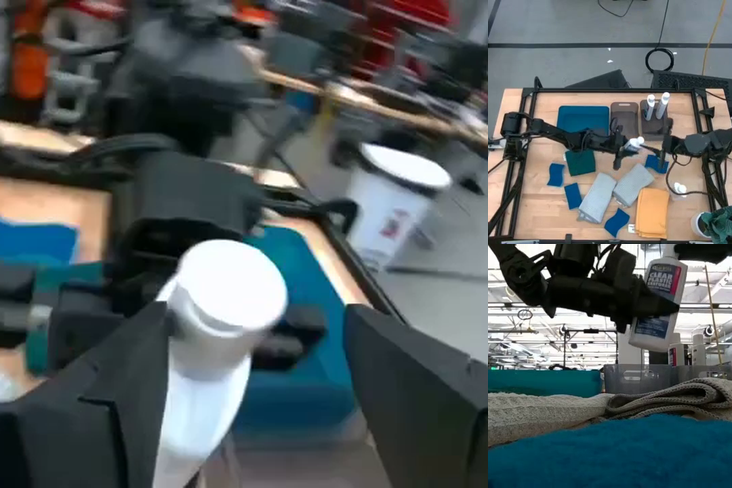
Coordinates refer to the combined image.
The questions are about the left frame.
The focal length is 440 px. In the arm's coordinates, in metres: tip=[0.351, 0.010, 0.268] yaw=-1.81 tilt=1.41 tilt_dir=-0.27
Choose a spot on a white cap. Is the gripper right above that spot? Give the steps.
White cap: pixel (224, 287)
Spot straight below the gripper: (265, 320)
Error right in the image ≈ -0.013 m
Error up in the image ≈ 0.001 m
Image right, in the arm's axes = (cos(yaw), sin(yaw)) = (cos(-1.81), sin(-1.81)) = (-0.237, -0.972)
Image up, in the arm's axes = (-sin(yaw), cos(yaw)) = (0.972, -0.237)
Move = error right × image right + error up × image up = -0.013 × (-0.237, -0.972) + 0.001 × (0.972, -0.237) = (0.004, 0.012) m
Goal = tip + move = (0.351, 0.010) + (0.004, 0.012) = (0.355, 0.022) m
Distance to move = √(0.004² + 0.012²) = 0.013 m
Lined up (within 0.02 m)? 0.013 < 0.02, so yes
